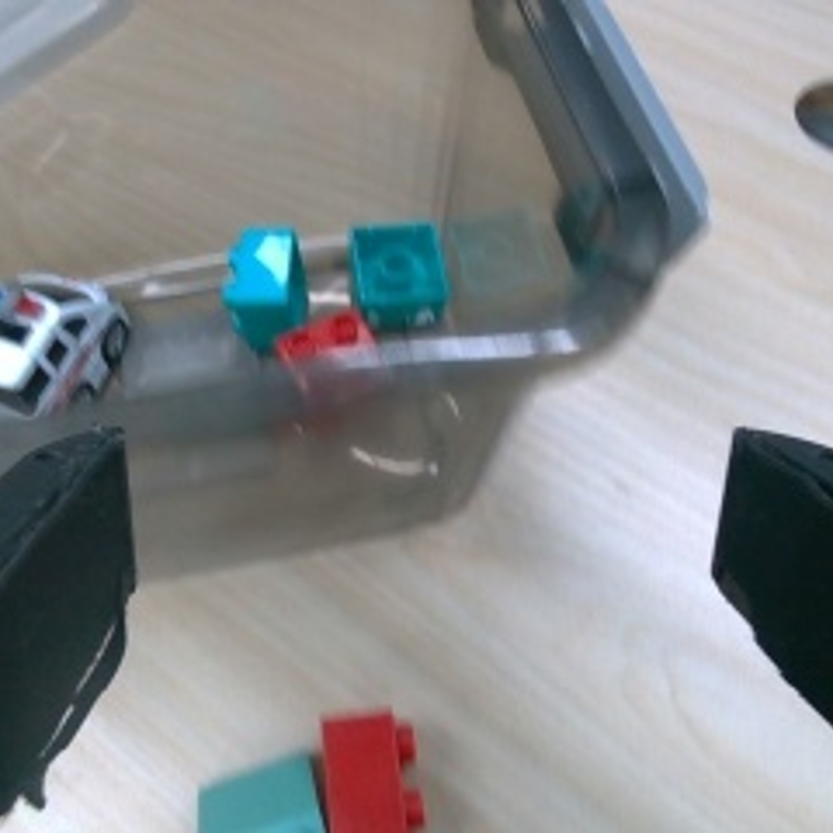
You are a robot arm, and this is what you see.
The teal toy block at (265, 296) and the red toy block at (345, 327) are three centimetres apart.
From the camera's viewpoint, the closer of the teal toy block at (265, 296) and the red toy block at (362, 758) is the red toy block.
